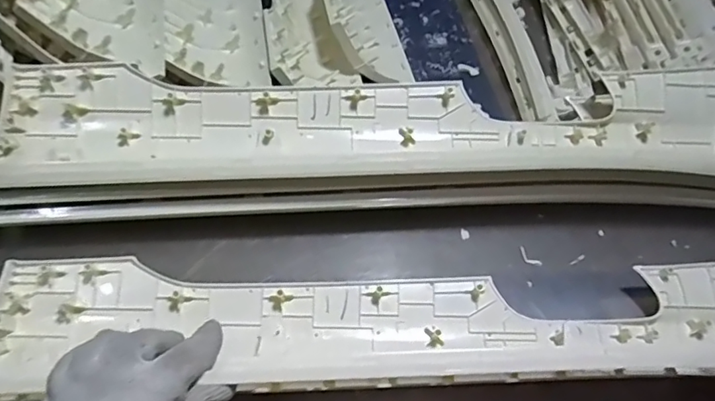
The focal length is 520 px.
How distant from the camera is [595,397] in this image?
1.407ft

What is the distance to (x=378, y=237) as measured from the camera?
524mm

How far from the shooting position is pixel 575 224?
54.5 cm

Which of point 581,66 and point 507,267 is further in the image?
point 581,66

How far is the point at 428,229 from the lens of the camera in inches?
20.96

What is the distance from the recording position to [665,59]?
25.66 inches

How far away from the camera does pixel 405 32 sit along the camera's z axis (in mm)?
736

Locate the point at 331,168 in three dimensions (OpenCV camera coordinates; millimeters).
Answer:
(-23, -29, 477)

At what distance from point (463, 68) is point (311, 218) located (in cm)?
32.2

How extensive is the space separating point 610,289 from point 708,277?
0.09 meters

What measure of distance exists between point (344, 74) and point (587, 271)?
371mm

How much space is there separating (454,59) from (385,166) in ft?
0.99

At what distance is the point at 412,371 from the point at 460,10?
2.028ft

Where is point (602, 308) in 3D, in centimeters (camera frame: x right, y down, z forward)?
(24.1, 10.6, 49.5)

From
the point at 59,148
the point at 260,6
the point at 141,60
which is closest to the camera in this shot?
the point at 59,148

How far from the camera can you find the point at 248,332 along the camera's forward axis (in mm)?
436

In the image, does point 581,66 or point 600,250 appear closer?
point 600,250

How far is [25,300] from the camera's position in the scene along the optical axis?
0.45m

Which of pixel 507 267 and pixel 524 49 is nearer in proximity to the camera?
pixel 507 267

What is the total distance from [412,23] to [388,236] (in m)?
0.37

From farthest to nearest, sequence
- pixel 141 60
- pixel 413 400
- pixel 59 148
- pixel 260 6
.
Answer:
1. pixel 260 6
2. pixel 141 60
3. pixel 59 148
4. pixel 413 400

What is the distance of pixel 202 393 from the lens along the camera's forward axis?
0.36 metres

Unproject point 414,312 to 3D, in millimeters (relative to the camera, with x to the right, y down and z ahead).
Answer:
(52, 101, 458)
